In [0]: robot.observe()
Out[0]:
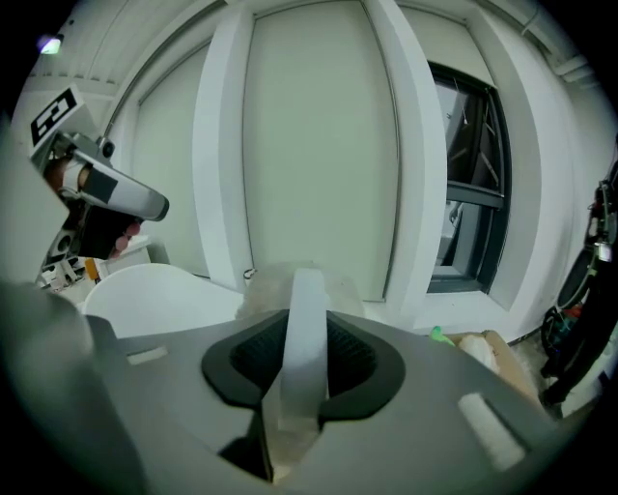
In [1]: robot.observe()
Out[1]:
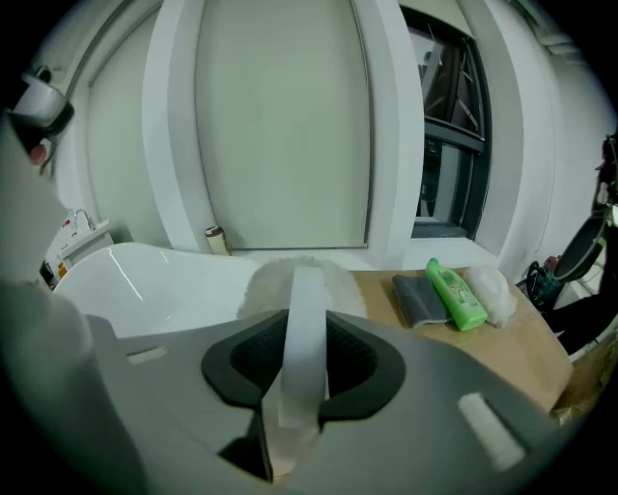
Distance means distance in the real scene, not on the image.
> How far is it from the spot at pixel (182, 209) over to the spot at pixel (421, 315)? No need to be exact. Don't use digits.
Eighty-eight centimetres.
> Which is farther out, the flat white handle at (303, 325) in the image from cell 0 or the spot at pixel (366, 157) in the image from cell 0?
The spot at pixel (366, 157) in the image from cell 0.
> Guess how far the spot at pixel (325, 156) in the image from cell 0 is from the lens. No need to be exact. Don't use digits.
Sixty-one centimetres.
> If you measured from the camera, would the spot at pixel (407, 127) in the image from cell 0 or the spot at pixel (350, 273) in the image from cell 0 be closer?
The spot at pixel (407, 127) in the image from cell 0.
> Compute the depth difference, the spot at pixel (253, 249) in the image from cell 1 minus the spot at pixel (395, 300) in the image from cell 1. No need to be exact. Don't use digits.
Forty-eight centimetres.
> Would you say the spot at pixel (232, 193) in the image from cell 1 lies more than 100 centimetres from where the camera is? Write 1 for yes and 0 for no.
0
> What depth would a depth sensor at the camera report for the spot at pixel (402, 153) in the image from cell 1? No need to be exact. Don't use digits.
Thirty-five centimetres.
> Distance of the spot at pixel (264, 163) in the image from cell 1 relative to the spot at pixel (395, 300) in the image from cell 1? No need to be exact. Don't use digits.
Sixty-eight centimetres.
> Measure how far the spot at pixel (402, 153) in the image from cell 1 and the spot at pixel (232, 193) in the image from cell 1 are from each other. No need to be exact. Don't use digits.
Seventy-two centimetres.
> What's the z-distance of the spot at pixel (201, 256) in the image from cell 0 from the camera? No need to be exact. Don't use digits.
Ninety-seven centimetres.
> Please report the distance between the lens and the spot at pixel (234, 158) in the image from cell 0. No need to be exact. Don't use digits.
Sixty-six centimetres.
